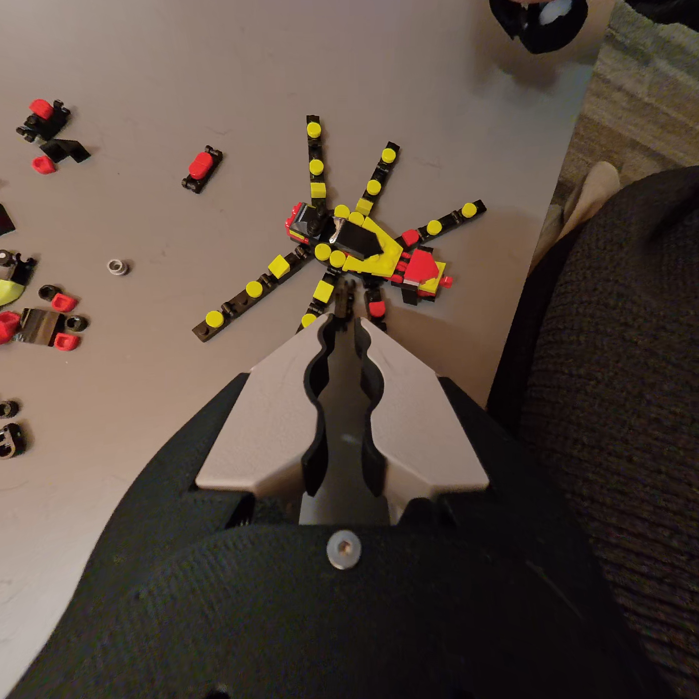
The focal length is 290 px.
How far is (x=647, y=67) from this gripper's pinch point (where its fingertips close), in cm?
212.2

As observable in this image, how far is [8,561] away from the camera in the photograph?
120mm

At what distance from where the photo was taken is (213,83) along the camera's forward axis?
17.5 centimetres

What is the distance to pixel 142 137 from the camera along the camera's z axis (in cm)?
16.3

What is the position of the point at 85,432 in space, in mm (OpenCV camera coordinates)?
(-120, 38, 133)

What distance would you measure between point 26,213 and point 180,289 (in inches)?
3.29

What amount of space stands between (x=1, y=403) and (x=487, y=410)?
0.24 m

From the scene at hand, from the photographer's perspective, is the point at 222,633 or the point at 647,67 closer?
the point at 222,633

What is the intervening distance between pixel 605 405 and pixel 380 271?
0.368 ft

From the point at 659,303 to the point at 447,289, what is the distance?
9.0cm

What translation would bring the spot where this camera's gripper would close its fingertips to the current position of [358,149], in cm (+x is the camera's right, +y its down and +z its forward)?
(0.5, -10.9, 2.8)

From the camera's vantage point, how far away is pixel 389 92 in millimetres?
192

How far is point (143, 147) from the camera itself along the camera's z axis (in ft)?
0.53

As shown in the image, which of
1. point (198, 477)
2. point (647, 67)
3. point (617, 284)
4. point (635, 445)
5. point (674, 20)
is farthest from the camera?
point (647, 67)

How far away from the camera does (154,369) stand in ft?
0.47

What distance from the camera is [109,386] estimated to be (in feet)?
0.45

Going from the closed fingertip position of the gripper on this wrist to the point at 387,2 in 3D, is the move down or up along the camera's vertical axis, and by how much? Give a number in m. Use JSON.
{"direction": "up", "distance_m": 0.229}

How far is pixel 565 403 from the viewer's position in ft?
0.42

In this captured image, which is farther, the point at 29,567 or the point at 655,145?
the point at 655,145

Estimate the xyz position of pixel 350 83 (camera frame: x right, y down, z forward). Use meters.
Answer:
(0.001, -0.171, 0.189)

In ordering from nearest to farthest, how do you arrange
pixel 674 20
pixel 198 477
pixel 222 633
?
1. pixel 222 633
2. pixel 198 477
3. pixel 674 20

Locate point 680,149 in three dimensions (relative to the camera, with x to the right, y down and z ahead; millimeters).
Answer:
(1385, -835, 1227)

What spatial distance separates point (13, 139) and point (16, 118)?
13 millimetres

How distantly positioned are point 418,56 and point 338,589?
28.8 cm

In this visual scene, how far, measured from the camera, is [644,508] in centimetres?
10.5

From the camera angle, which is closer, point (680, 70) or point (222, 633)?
point (222, 633)

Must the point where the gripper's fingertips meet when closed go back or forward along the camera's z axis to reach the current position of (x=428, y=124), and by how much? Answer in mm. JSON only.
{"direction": "forward", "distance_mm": 39}
